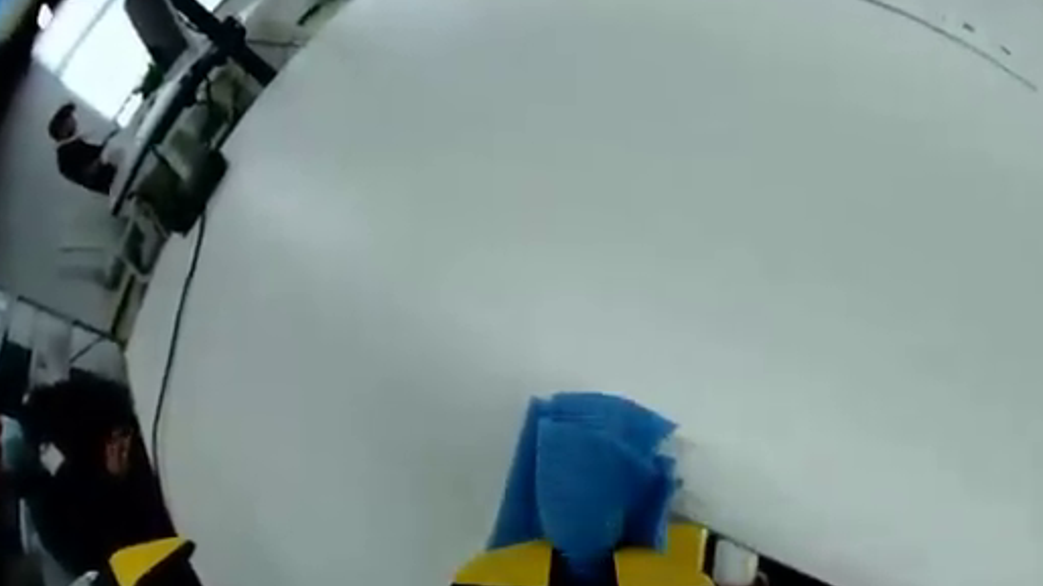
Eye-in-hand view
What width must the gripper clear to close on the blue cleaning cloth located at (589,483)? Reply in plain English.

A grasp on the blue cleaning cloth located at (589,483) requires a jaw opening of about 4.2 cm.

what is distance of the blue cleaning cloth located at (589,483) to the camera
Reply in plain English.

From where the picture was taken, the blue cleaning cloth located at (589,483) is about 10.2 cm away.

